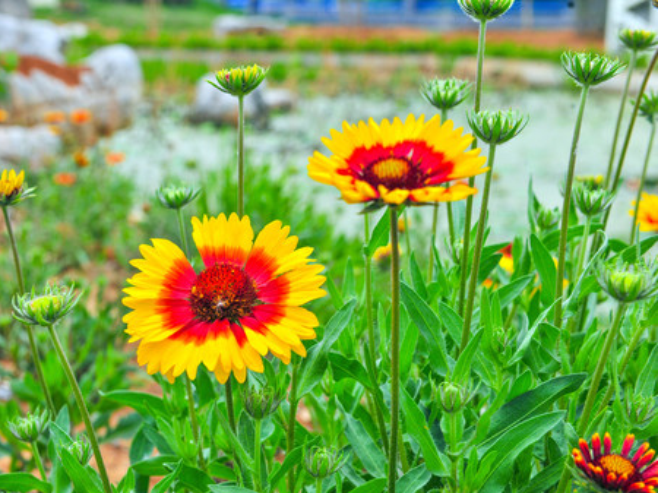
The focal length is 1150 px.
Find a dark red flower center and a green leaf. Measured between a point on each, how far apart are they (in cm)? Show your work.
Dark red flower center: pixel (399, 166), depth ≈ 44.1 cm
Green leaf: pixel (530, 405), depth ≈ 48.6 cm
Gap across the image ≈ 11.5 cm
Depth gap = 48.6 - 44.1 = 4.5 cm
Total distance = √(gap across the image² + depth gap²) = √(11.5² + 4.5²) = 12.3 cm
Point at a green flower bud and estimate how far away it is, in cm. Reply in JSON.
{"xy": [44, 305], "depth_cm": 46.7}
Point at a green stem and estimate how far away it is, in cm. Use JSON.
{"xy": [471, 182], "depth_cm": 51.4}
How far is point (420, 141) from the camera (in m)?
0.457
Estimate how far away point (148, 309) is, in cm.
47.7
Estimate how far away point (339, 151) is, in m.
0.455
